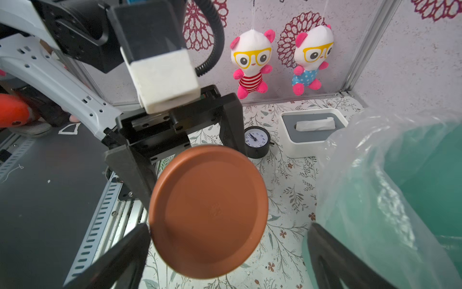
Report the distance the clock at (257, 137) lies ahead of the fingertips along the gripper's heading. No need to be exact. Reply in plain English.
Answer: Estimated 15 inches.
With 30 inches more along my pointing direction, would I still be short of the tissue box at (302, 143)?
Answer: No
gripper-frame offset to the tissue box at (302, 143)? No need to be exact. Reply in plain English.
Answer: Shift 7 inches right, 4 inches down and 12 inches forward.
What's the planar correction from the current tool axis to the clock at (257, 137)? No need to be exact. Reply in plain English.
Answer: To line the gripper up with the clock at (257, 137) in its own frame, it should move 3 inches right and 5 inches down.
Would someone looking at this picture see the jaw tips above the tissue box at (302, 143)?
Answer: No.
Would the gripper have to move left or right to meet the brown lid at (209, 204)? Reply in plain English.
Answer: Left, that's it.
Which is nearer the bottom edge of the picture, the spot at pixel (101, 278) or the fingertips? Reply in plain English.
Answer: The spot at pixel (101, 278) is nearer the bottom of the picture than the fingertips.
